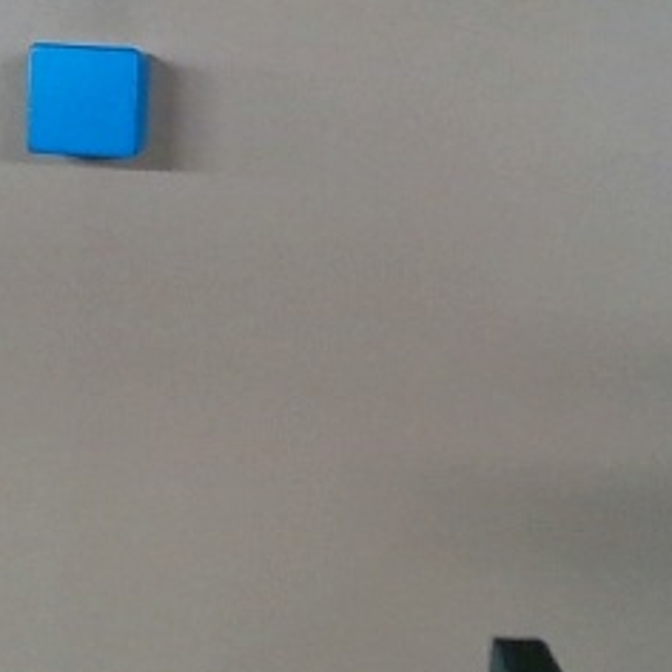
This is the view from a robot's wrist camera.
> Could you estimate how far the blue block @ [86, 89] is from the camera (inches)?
It's 19.3 in away.
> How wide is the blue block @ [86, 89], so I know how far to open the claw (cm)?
Looks like 5.2 cm.
